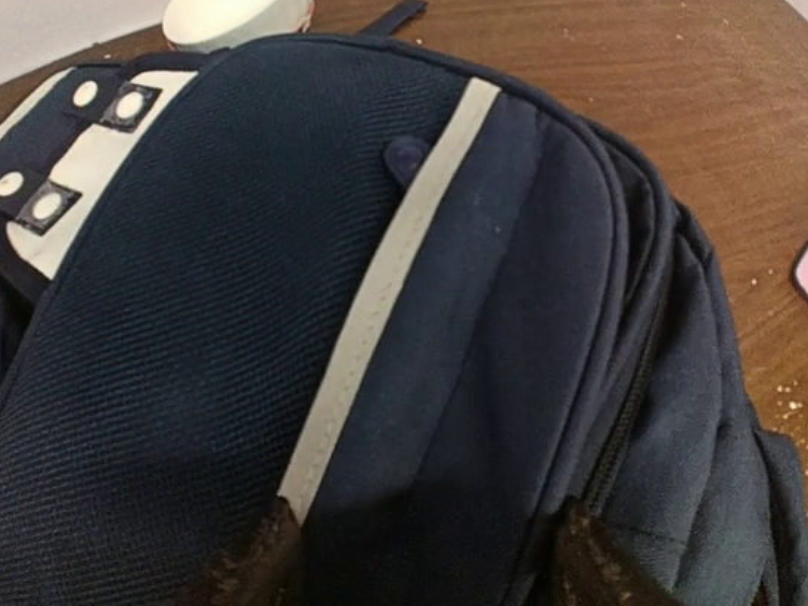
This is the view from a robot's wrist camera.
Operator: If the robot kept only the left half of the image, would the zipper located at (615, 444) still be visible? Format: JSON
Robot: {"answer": "no"}
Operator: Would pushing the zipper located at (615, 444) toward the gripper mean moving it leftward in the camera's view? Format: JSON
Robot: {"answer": "yes"}
